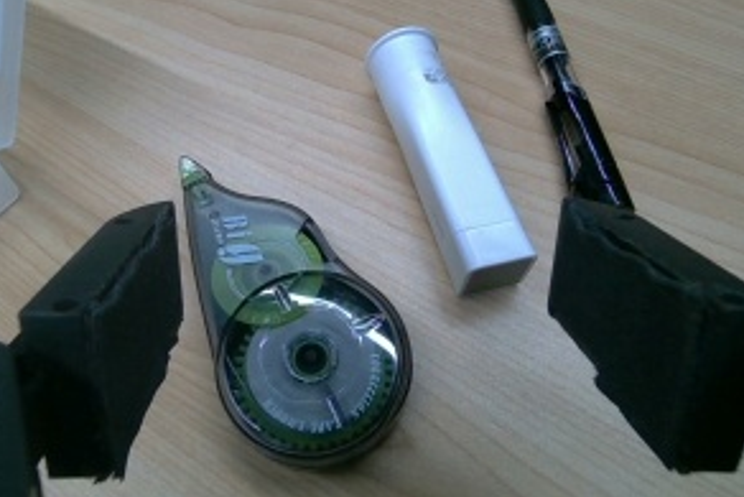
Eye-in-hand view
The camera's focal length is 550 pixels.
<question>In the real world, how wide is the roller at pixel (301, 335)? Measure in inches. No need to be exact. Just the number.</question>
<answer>2</answer>
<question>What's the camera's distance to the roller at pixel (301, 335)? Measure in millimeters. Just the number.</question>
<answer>140</answer>
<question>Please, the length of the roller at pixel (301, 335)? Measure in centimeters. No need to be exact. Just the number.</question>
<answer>7</answer>
